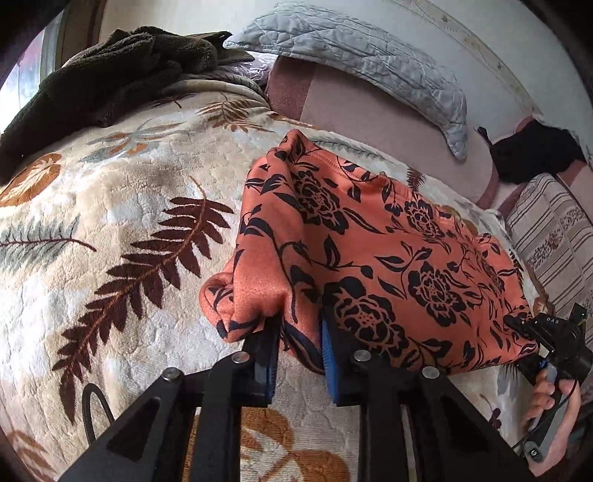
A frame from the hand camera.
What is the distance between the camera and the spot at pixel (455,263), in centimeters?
The spot at pixel (455,263) sits about 21.0 cm away.

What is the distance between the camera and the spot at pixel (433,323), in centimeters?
The spot at pixel (433,323) sits about 14.7 cm away.

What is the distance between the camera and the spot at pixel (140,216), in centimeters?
The spot at pixel (140,216) sits about 15.5 cm away.

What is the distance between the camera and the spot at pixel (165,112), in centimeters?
The spot at pixel (165,112) sits about 28.5 cm away.

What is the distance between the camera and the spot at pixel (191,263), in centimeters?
The spot at pixel (191,263) sits about 15.9 cm away.

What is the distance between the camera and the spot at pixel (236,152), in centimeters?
The spot at pixel (236,152) sits about 27.2 cm away.

